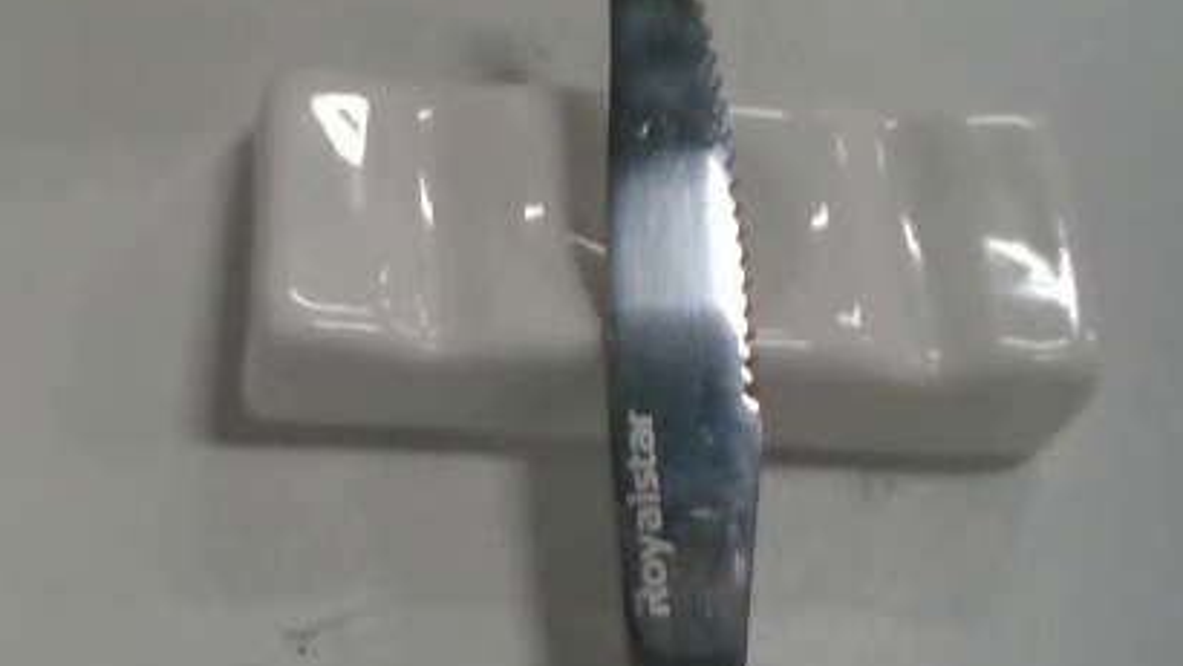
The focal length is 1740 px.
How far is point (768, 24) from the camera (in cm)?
24.7
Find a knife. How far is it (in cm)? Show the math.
Position in the image: (676, 338)
Opposite edges: (607, 384), (751, 376)
Apparent size = √((751 − 607)² + (384 − 376)²) = 144 px
True size ≈ 1.5 cm
Depth = focal length × true size / apparent size = 1740 × 1.5 / 144 = 18.1 cm
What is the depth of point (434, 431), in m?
0.223
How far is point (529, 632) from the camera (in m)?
0.218
